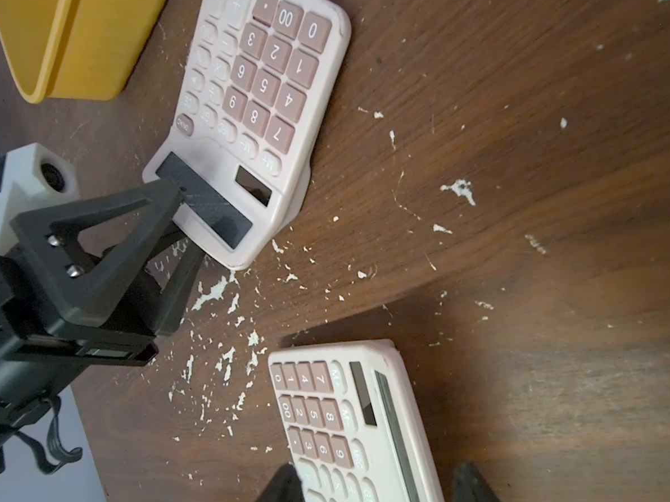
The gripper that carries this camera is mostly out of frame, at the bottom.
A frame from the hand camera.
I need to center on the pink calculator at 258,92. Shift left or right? Left, I think.
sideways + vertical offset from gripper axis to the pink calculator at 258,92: Move the gripper 6.6 cm left and 7.9 cm up.
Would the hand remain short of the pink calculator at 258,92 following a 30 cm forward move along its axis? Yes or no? no
